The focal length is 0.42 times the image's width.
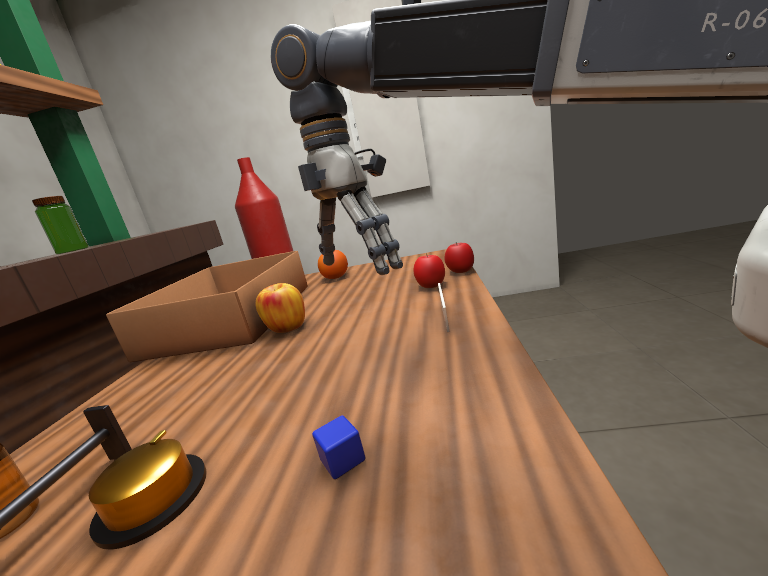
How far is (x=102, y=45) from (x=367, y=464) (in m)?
3.930

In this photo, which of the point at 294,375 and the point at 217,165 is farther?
the point at 217,165

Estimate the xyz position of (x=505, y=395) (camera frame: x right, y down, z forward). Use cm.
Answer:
(16.9, 15.0, 47.5)

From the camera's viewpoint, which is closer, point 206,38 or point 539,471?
point 539,471

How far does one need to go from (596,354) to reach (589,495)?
79.44 inches

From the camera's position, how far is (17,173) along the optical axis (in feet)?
7.330

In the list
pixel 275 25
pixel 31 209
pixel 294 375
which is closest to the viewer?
pixel 294 375

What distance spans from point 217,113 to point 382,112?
1.399 m

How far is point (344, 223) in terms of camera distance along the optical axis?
3.061 m

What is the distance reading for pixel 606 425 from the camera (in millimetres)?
1515

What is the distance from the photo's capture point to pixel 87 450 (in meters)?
0.465

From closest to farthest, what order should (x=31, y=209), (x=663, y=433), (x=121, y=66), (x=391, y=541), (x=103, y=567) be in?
(x=391, y=541) < (x=103, y=567) < (x=663, y=433) < (x=31, y=209) < (x=121, y=66)

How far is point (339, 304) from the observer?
1.001 m

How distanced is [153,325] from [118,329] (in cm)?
9.8

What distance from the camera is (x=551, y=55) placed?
0.280 m

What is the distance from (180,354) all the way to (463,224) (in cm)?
253.5

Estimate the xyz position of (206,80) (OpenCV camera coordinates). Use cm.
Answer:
(-144.9, -169.4, 278.6)

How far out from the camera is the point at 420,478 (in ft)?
1.229

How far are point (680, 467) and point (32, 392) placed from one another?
2.051 metres

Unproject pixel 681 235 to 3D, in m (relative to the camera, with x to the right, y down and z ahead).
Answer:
(3.261, -0.575, 3.740)

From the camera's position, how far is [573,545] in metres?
0.282

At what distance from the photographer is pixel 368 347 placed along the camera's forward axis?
0.700 meters

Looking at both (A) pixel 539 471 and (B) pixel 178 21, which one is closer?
(A) pixel 539 471
